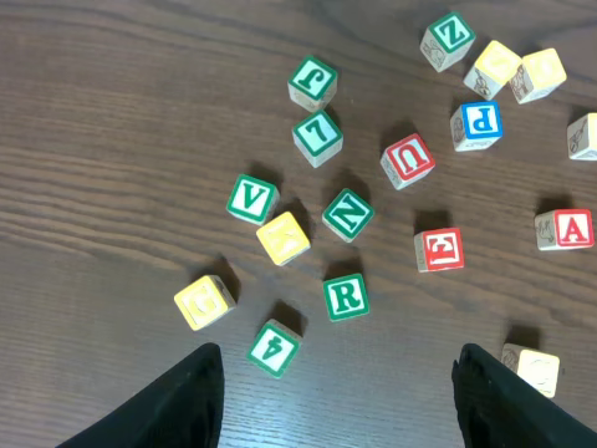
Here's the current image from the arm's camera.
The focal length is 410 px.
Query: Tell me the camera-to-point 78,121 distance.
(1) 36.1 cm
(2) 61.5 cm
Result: 1
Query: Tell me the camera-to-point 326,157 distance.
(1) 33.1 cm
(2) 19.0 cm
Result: 1
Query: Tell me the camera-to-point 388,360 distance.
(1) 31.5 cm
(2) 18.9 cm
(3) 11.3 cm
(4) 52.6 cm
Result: 1
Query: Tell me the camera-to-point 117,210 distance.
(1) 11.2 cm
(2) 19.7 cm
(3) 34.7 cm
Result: 3
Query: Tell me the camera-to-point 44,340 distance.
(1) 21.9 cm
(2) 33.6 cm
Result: 2
